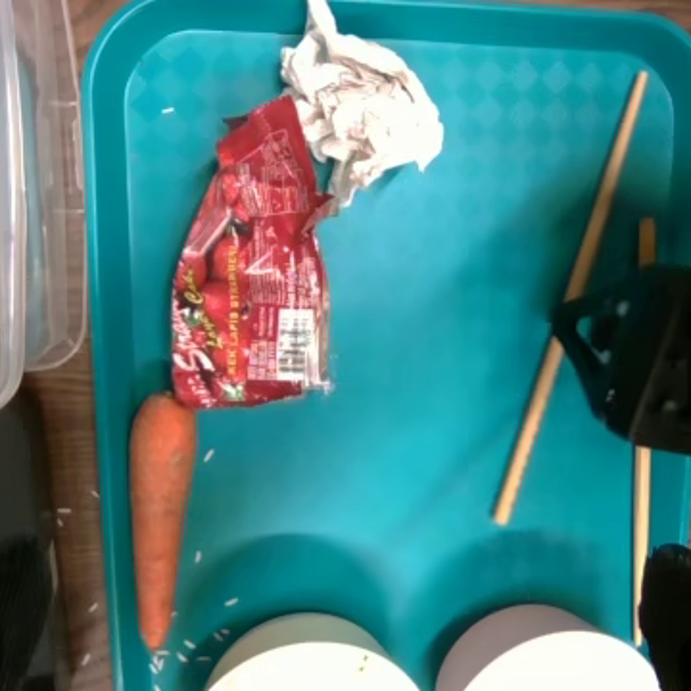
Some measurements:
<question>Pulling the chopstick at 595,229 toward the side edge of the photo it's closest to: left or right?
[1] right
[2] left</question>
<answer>1</answer>
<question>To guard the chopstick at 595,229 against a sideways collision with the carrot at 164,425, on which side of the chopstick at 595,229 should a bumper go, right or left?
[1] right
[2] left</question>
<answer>2</answer>
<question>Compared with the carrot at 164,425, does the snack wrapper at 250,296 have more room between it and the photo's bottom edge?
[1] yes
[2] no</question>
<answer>1</answer>
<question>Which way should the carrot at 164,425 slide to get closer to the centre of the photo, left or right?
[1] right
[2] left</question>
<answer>1</answer>
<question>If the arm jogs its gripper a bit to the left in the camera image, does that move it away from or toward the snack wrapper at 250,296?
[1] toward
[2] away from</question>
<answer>1</answer>
